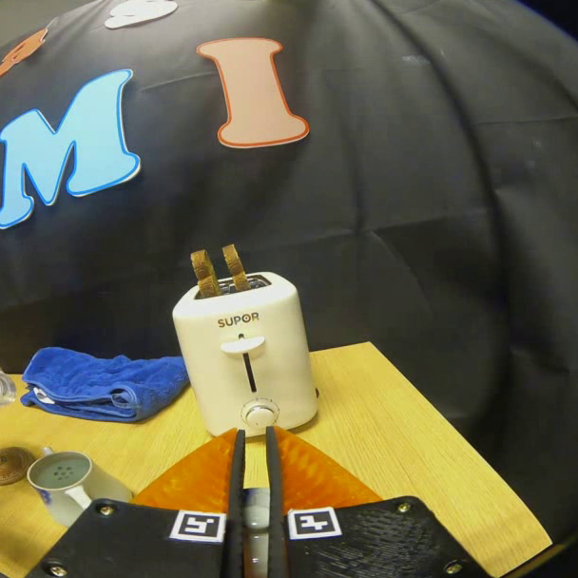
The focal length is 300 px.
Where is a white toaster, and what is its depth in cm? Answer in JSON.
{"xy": [239, 329], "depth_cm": 25.2}
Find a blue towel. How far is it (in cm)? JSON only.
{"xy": [83, 386], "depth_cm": 41.1}
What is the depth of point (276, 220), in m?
0.481
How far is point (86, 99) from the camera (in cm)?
40.3
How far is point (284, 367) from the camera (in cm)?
26.4
